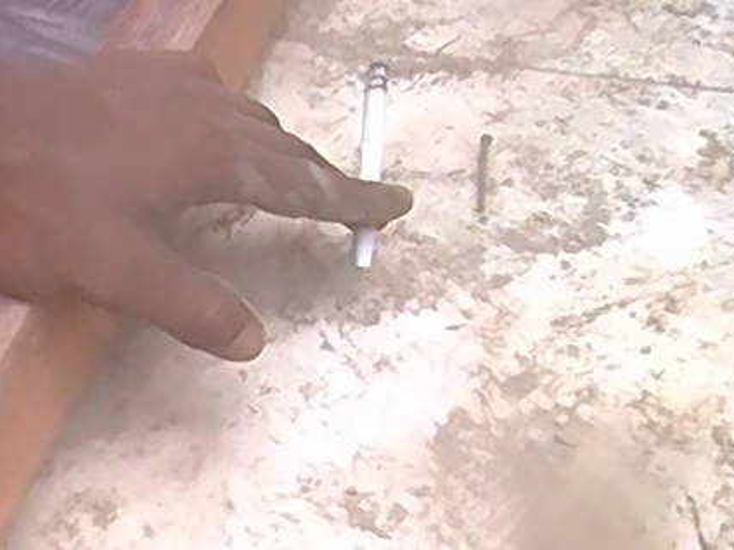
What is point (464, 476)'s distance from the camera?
35.2 cm

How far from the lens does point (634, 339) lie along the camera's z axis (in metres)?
0.394

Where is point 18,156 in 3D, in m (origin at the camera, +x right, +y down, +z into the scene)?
(-0.105, -0.036, 0.302)

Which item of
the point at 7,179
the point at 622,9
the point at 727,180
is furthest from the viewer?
the point at 622,9

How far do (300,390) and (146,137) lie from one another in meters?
0.112

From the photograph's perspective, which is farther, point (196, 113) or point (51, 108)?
point (196, 113)

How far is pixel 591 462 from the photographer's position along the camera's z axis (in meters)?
0.355

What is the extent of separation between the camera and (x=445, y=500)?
345mm

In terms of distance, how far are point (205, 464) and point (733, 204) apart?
257 millimetres

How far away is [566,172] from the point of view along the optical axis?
456 millimetres

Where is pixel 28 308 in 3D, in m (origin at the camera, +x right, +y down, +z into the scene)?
(-0.104, 0.010, 0.308)

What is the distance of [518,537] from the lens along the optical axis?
13.23 inches

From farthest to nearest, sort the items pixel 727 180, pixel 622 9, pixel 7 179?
pixel 622 9 > pixel 727 180 > pixel 7 179

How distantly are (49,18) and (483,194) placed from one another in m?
0.239

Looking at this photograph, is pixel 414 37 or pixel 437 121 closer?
pixel 437 121

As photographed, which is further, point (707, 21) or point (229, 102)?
point (707, 21)

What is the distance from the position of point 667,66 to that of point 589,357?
0.194 meters

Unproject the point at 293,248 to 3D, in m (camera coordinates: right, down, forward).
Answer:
(-0.031, -0.011, 0.424)

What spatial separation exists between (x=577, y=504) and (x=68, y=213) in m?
0.194

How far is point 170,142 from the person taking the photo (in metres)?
0.332

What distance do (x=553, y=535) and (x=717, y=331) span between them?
0.118 metres

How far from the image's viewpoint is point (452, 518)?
0.341 meters

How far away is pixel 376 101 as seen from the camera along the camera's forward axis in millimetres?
395
